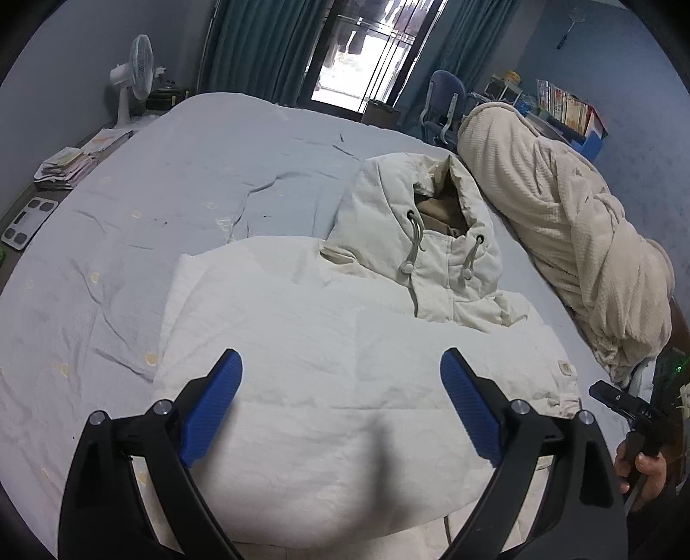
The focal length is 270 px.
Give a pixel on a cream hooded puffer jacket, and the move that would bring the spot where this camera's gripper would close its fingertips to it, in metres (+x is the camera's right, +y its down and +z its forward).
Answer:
[345, 345], offset (0.002, 0.013, 0.067)

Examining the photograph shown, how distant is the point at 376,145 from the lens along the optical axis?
684 mm

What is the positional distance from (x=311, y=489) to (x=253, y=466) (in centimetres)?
3.5

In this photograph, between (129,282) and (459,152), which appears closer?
(129,282)

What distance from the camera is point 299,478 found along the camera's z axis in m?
0.118

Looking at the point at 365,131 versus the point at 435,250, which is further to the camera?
the point at 365,131

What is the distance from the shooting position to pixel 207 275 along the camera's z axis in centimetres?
22.0

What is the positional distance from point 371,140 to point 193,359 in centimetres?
75.0

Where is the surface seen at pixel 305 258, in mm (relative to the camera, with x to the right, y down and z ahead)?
(-42, -26, 290)

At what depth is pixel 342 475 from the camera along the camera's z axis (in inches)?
4.98

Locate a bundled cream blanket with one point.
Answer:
(561, 224)

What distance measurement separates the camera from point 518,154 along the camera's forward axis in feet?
2.150

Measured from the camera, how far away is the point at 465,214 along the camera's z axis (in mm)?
360

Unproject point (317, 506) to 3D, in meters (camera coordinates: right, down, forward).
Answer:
(-0.015, 0.128, 0.110)

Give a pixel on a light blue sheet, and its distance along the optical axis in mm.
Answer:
(130, 241), 247 mm

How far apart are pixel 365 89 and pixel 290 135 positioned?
2.142 meters

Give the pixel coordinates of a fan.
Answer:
(134, 82)

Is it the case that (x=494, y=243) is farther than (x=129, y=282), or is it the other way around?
(x=494, y=243)

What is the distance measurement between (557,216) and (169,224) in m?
0.888

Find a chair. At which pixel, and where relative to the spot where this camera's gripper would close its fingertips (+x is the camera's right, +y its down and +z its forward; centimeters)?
(444, 104), offset (57.1, -103.4, 103.4)

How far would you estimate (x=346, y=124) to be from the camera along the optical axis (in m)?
0.740

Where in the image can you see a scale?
(26, 222)

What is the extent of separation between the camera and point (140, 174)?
326mm
